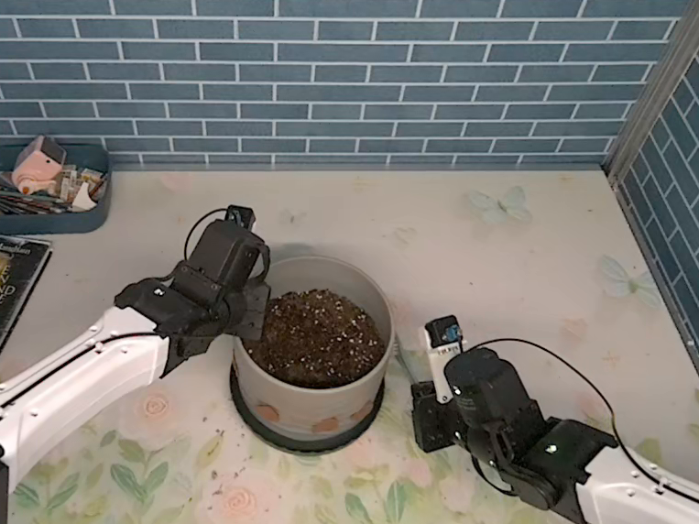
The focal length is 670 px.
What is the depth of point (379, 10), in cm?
102.5
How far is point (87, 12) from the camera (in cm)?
102.7
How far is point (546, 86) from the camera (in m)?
1.140
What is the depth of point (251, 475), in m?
0.882
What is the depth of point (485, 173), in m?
1.279
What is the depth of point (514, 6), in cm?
102.4
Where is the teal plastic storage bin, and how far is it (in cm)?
(81, 201), 111.4 cm
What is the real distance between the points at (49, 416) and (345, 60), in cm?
77.7
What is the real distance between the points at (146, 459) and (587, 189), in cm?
89.4
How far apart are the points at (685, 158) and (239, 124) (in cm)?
73.2
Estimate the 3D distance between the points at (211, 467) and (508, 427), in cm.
40.9
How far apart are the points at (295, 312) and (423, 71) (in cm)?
47.0
